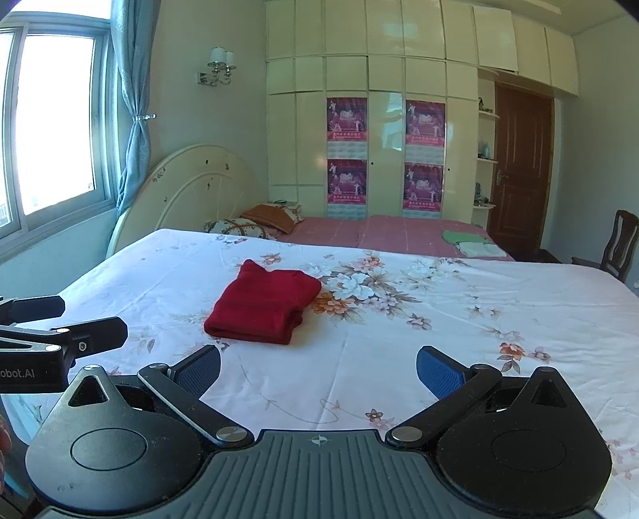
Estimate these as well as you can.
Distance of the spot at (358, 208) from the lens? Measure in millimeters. That's 2823 mm.
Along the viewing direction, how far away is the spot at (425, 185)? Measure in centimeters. It's 260.8 cm away.
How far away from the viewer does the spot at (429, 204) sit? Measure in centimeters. Depth: 267.1 cm.
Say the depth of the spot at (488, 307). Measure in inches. The camera is 23.7 in from the spot at (488, 307).
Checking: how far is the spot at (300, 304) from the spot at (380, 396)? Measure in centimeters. That's roughly 23.7 cm.
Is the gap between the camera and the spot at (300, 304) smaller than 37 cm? No.
